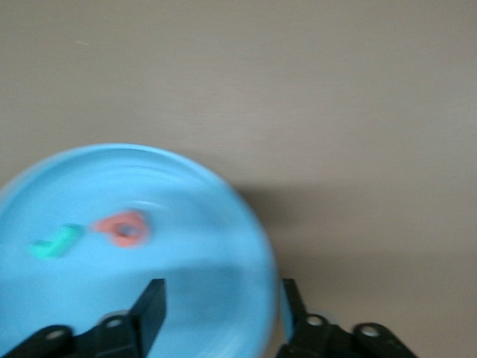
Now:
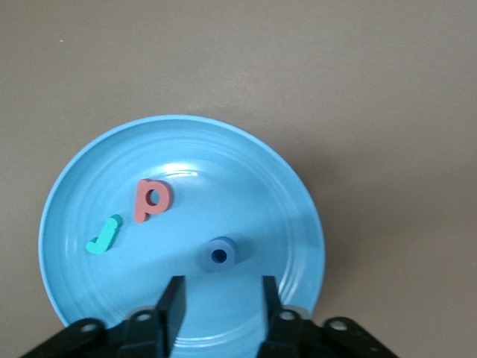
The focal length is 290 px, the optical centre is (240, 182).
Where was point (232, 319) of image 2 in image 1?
out of view
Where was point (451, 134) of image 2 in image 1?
[409, 246]
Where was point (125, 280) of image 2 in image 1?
[61, 292]
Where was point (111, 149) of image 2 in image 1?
[93, 162]
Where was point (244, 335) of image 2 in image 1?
out of view
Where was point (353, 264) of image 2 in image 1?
hidden
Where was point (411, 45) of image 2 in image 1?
[395, 158]
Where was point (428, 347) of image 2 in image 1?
out of view
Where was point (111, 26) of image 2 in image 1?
[135, 48]
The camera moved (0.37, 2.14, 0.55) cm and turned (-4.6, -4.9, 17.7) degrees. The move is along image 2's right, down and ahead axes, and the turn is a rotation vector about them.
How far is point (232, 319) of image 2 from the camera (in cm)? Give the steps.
In image 1: out of view, so can't triangulate
Depth ≈ 21.9 cm
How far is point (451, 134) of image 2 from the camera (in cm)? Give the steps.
In image 1: (409, 246)
Lens distortion: small
Without the rotation = (409, 246) rotated by (4.6, 4.9, -17.7) degrees = (451, 165)
Disparity in y = 165 - 134 = 31 px
Pixels from centre = 165 - 182 = -17 px
Depth = (focal length * move down - pixels from centre * move ahead) / disparity = (290 * 2.14 - (-17) * 0.55) / 31 = (620.6 - (-9.35)) / 31 = 629.95 / 31 = 20.3 cm
